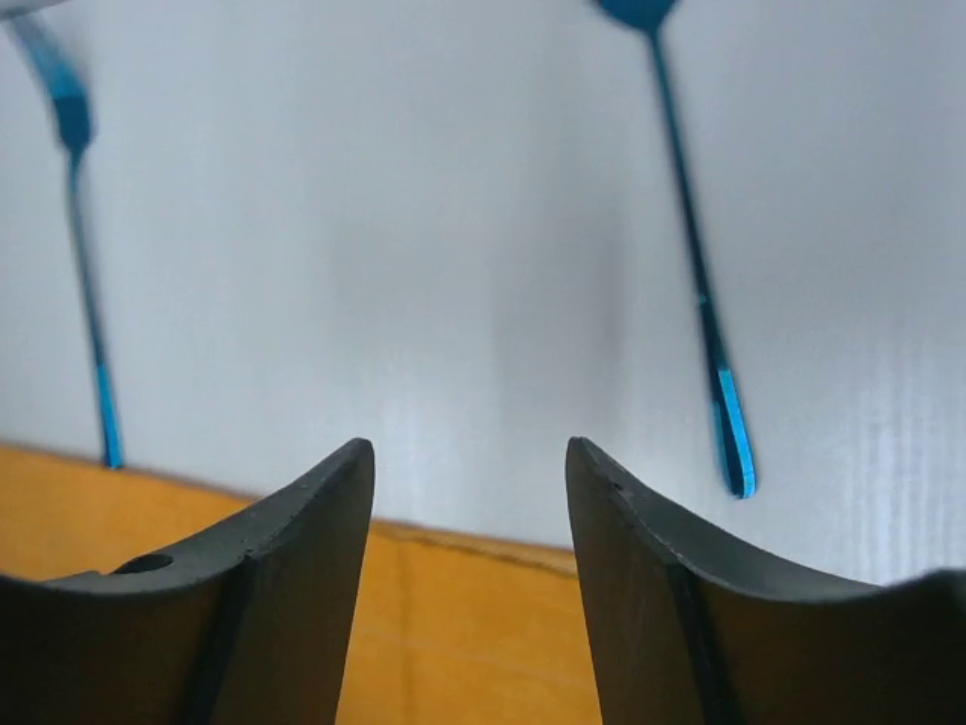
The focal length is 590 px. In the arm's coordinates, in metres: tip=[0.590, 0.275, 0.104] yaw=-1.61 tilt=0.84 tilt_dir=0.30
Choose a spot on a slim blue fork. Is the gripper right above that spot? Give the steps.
Slim blue fork: at (83, 286)
Going straight down, the gripper lands at: (541, 405)
Offset right in the image ~ -0.230 m
Offset up in the image ~ 0.045 m
Image right, in the arm's axes = (cos(yaw), sin(yaw)) = (cos(-1.61), sin(-1.61)) = (-0.039, -0.999)
Image up, in the arm's axes = (-sin(yaw), cos(yaw)) = (0.999, -0.039)
Move = offset right * image right + offset up * image up = -0.230 * (-0.039, -0.999) + 0.045 * (0.999, -0.039) = (0.054, 0.228) m
Target = tip + move = (0.590, 0.275) + (0.054, 0.228) = (0.644, 0.503) m
Length of the move = sqrt(0.054**2 + 0.228**2) = 0.234 m
Lined up (within 0.02 m)? 0.234 >= 0.02, so no
